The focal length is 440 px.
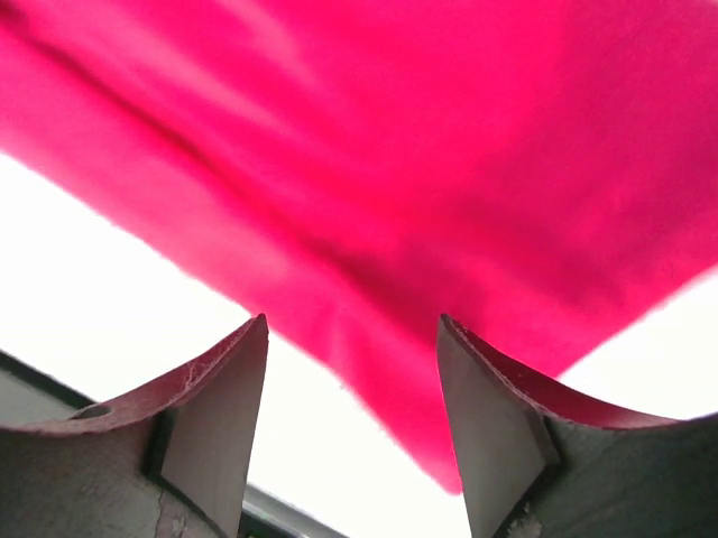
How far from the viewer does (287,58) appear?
14.0 centimetres

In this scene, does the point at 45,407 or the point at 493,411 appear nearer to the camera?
the point at 493,411

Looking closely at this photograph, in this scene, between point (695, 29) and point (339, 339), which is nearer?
point (695, 29)

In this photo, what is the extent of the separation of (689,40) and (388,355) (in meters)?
0.136

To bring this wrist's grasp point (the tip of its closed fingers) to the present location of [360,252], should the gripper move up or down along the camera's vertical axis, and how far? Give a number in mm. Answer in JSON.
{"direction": "up", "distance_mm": 27}

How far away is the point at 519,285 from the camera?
161mm

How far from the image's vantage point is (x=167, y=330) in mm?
259

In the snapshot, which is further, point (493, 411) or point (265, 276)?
point (265, 276)

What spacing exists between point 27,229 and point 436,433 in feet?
0.827

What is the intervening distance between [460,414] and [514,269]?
63 mm

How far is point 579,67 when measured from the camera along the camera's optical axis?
117 mm

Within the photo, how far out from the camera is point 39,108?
171 millimetres

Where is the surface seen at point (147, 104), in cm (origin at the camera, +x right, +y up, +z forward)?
(-7.9, 6.2, 16.4)

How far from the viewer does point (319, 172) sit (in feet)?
0.520

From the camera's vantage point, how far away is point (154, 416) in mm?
72

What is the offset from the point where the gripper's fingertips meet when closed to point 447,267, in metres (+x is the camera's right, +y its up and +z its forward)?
(0.036, 0.022, 0.018)

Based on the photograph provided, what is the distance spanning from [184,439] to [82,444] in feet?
0.099

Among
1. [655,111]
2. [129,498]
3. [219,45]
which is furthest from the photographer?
[219,45]

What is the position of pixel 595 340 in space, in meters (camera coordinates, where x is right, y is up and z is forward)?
(0.090, -0.027, 0.164)

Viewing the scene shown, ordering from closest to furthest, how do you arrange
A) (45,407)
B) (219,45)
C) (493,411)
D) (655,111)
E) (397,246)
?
1. (493,411)
2. (655,111)
3. (219,45)
4. (397,246)
5. (45,407)

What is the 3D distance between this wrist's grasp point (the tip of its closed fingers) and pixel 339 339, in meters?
0.036

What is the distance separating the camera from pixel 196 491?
8.4 centimetres

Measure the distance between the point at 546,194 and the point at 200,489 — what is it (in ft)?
0.416

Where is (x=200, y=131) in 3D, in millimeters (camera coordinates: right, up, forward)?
(-58, 51, 162)

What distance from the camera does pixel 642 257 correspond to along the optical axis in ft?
0.463

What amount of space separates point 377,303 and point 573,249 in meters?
0.073

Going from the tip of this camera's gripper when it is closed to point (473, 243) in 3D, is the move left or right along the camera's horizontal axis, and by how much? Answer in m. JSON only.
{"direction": "right", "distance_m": 0.044}
